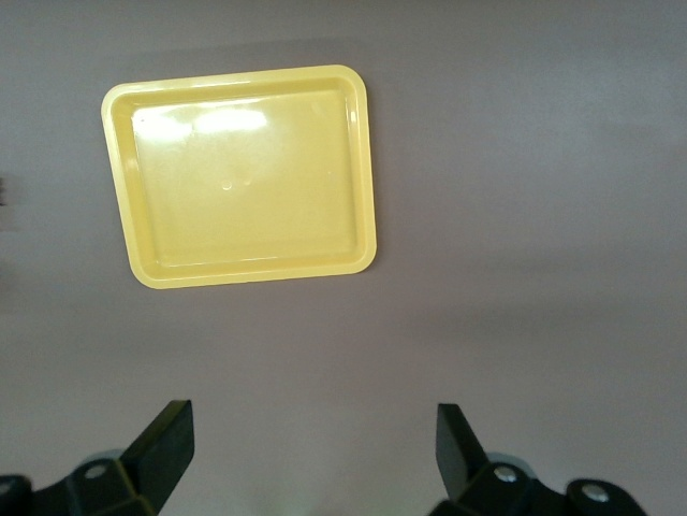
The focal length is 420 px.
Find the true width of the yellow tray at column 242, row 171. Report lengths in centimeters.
~33.3 centimeters
